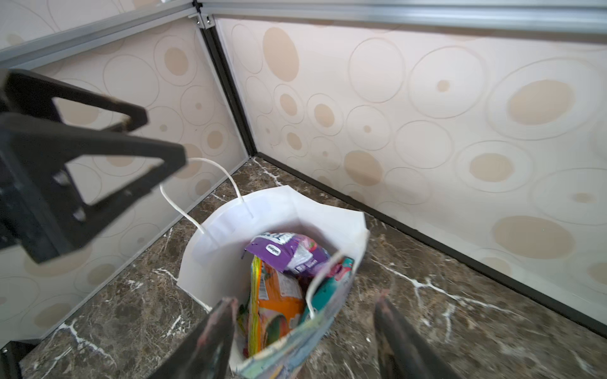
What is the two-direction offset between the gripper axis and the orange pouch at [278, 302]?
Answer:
You'd move 0.034 meters to the left and 0.174 meters down.
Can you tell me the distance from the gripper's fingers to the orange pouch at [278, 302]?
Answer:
It measures 0.221 meters.
